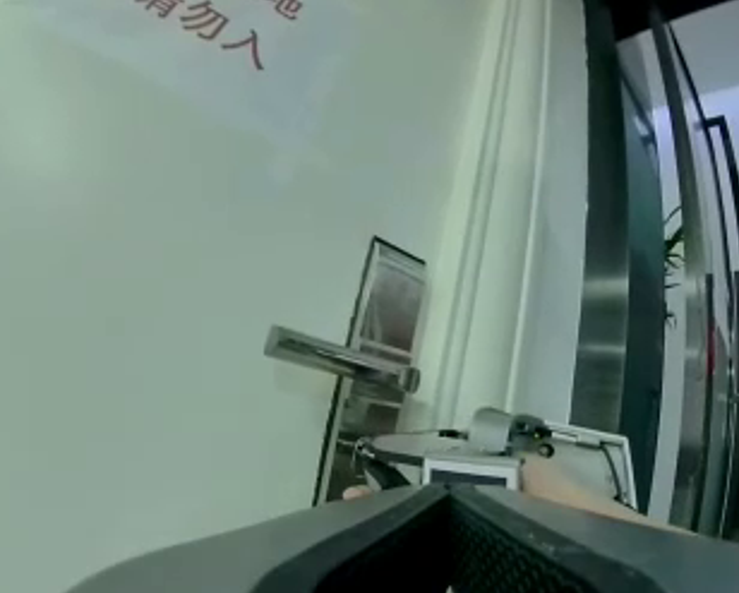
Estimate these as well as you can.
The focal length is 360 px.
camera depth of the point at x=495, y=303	395 mm
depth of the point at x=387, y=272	364 mm
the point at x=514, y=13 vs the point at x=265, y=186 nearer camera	the point at x=265, y=186
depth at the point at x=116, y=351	237 mm
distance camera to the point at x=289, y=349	253 mm
